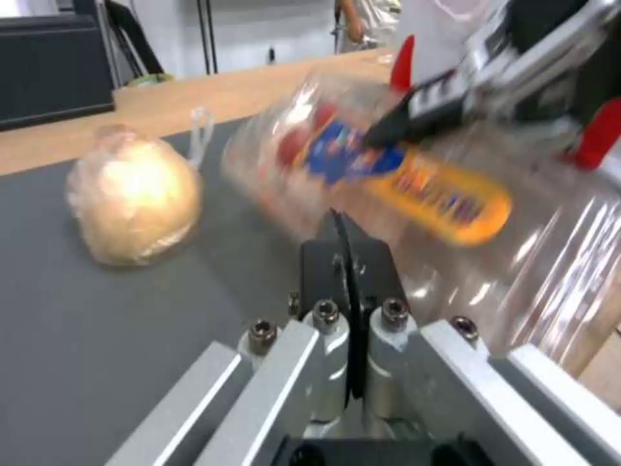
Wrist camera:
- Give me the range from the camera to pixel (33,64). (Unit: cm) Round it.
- 41 centimetres
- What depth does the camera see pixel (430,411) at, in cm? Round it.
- 8 centimetres
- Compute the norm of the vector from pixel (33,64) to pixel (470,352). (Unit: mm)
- 564 millimetres
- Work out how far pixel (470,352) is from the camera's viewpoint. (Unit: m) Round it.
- 0.07 metres
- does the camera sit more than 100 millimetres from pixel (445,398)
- No
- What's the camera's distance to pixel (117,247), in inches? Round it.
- 8 inches
